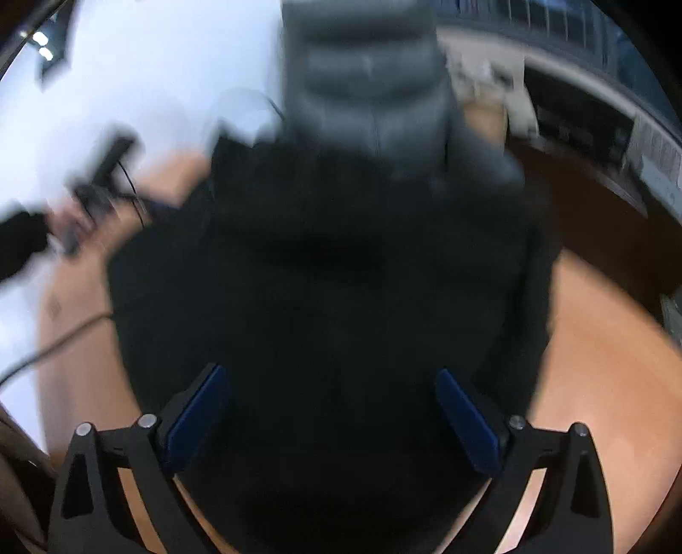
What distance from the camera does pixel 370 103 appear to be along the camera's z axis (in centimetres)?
70.7

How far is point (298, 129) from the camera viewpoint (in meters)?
0.815

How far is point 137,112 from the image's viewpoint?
0.508 metres

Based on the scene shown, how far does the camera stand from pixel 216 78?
64.2cm

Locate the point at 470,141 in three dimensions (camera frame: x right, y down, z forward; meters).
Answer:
(0.423, -0.450, 0.606)

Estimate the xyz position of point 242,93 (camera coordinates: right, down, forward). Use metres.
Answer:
(-0.331, -0.767, 0.758)

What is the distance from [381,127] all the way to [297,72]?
362mm

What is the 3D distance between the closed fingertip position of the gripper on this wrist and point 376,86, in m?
0.905

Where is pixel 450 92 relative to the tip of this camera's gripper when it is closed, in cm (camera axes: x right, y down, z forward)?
(45.7, -78.8, 56.6)

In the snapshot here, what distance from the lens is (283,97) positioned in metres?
0.755

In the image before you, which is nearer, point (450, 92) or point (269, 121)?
point (450, 92)

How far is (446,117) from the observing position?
0.716 metres

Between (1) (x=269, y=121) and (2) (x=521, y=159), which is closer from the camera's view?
(2) (x=521, y=159)

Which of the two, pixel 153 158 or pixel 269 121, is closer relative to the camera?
pixel 153 158

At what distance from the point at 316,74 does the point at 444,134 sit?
1.587 ft

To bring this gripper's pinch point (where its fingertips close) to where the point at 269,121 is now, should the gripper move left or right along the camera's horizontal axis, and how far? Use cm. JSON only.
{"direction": "left", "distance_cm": 25.4}

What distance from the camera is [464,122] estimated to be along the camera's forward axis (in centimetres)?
69.7

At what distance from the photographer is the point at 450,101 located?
0.704m

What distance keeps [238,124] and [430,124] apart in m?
0.714

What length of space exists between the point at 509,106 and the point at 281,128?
2.876 ft

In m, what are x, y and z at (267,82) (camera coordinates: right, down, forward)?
(-0.251, -0.861, 0.801)

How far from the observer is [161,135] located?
624 millimetres

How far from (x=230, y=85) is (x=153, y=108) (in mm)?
310

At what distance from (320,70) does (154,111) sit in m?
0.566
